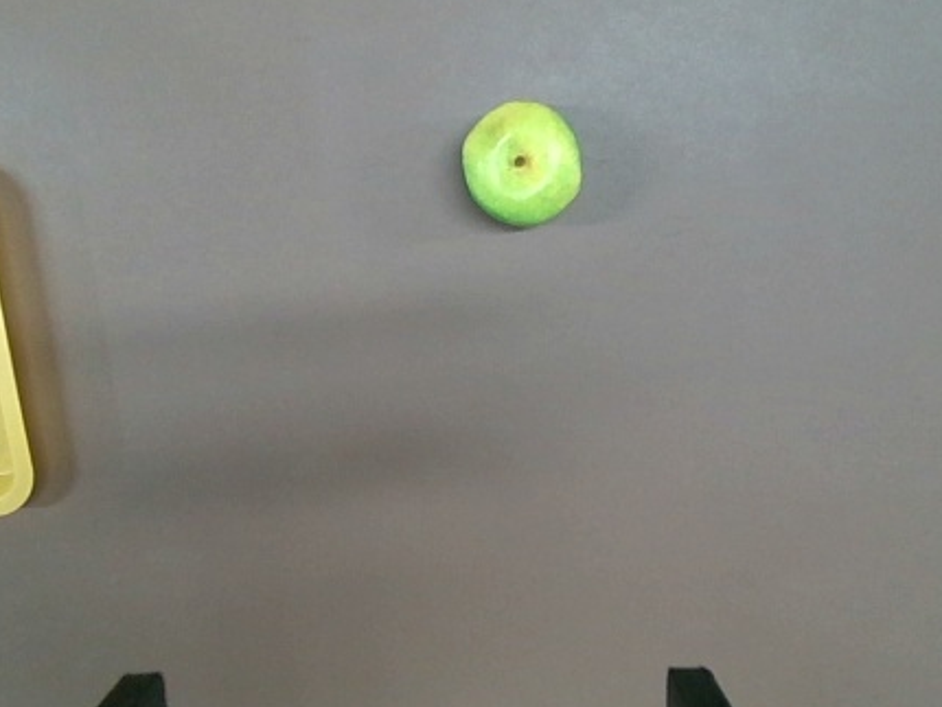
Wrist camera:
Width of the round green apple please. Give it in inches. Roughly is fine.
3 in

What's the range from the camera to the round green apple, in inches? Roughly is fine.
21 in

